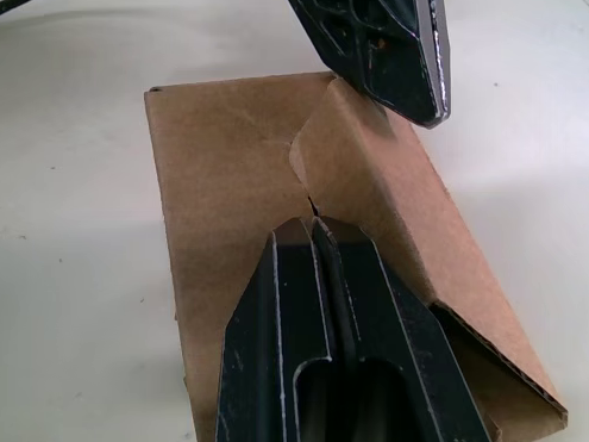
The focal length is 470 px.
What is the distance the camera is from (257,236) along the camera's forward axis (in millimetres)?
104

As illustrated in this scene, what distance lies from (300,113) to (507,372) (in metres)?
0.07

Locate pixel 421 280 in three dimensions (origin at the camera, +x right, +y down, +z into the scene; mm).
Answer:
(23, 11, 84)

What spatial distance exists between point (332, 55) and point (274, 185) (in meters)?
0.04

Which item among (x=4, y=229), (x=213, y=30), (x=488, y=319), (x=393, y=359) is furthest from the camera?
(x=213, y=30)

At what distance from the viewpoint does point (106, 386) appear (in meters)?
0.13

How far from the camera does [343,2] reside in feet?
0.35

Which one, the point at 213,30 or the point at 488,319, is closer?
the point at 488,319

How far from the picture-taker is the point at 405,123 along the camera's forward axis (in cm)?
12.6

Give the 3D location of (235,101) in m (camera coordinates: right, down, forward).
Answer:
(-0.015, -0.030, 0.119)

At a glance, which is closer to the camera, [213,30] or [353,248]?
[353,248]

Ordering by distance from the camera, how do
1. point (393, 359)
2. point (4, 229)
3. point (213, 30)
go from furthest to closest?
point (213, 30) → point (4, 229) → point (393, 359)

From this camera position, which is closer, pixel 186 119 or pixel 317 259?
pixel 317 259

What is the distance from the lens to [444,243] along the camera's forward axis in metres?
0.10

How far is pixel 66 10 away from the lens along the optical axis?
212 millimetres

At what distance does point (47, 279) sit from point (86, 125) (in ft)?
0.22

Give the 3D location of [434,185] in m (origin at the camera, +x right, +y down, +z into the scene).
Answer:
(0.034, -0.009, 0.115)

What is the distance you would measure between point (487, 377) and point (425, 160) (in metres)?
0.06

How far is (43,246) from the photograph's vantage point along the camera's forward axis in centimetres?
15.5

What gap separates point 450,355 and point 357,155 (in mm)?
52

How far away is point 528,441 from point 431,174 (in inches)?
2.39

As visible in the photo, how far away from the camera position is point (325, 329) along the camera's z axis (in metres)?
0.07

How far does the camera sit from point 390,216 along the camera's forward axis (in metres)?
0.09
